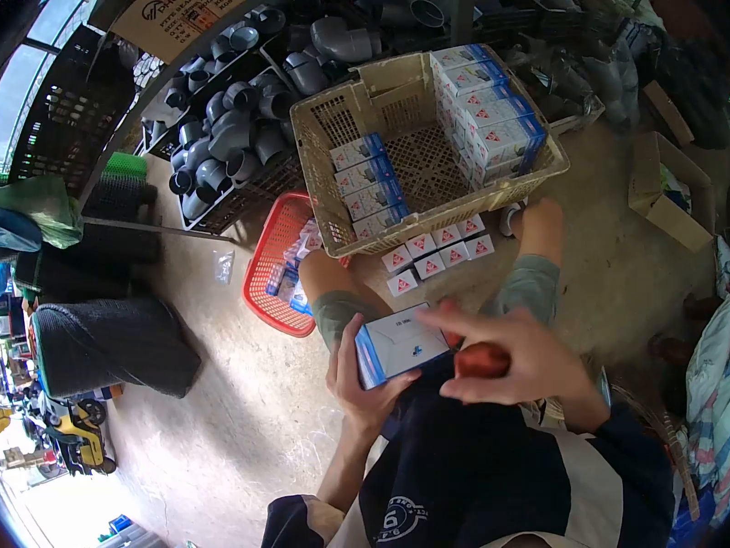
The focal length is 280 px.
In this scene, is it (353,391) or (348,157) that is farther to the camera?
(348,157)

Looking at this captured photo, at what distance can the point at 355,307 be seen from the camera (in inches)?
24.11

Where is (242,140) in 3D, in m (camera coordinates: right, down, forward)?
(-0.384, -0.420, 0.744)

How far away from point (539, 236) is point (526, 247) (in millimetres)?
36

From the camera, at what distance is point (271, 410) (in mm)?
1155

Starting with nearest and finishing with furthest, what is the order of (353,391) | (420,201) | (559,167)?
(353,391)
(559,167)
(420,201)

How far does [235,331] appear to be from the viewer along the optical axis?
1209mm

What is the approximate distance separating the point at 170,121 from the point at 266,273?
65.1 cm

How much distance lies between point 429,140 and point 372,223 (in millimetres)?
317

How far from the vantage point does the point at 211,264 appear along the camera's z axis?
1.231 meters

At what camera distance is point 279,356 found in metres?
1.142

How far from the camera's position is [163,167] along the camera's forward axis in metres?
1.290

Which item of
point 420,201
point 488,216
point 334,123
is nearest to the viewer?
point 334,123

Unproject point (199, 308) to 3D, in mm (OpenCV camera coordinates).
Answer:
(-865, 176, 1269)

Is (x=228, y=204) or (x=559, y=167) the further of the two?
(x=228, y=204)

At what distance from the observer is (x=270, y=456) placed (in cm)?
117.1

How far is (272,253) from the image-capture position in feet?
3.312

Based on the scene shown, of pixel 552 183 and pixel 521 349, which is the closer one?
pixel 521 349

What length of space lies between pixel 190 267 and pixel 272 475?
1.208 m

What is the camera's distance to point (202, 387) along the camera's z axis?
127.4 centimetres

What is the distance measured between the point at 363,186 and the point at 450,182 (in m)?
0.238

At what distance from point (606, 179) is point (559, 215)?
2.618 feet

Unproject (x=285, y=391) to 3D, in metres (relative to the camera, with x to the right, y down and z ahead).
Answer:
(-0.353, 0.519, 1.133)
